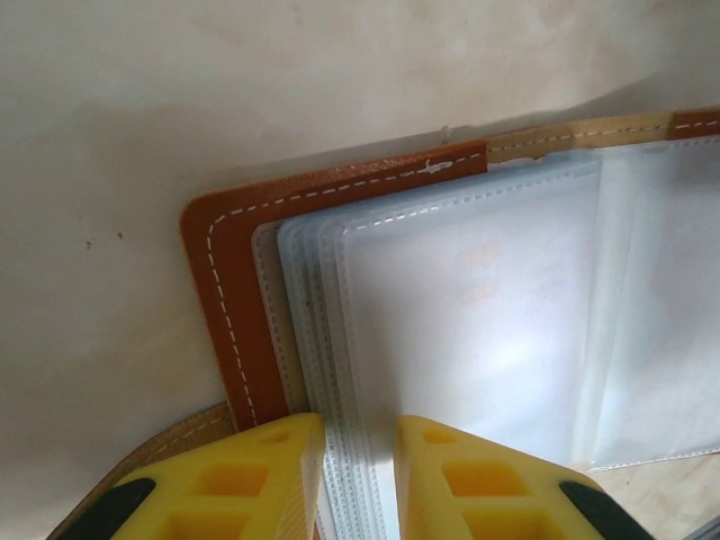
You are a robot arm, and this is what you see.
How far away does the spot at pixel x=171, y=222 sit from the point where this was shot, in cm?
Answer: Estimated at 7.1cm.
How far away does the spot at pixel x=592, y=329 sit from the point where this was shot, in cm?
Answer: Estimated at 10.6cm.
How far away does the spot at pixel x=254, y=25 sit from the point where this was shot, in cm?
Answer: Estimated at 6.5cm.
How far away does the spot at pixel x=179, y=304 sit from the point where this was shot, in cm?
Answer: Estimated at 7.7cm.
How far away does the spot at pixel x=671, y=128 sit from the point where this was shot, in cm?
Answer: Estimated at 9.2cm.
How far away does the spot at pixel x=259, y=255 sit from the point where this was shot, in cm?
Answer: Estimated at 7.4cm.
